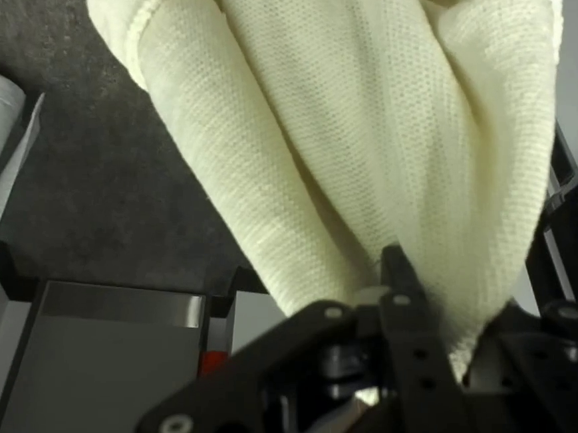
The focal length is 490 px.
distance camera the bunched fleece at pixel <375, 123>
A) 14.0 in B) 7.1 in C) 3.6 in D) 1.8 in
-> B
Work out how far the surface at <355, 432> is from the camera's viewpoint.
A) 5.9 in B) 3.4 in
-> B
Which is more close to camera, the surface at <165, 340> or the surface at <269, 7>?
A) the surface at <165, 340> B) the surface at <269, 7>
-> B
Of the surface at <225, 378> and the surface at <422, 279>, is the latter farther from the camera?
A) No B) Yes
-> B
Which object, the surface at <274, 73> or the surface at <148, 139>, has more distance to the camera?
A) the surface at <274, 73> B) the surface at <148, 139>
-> B
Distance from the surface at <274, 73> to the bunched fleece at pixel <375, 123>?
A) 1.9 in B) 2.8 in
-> A
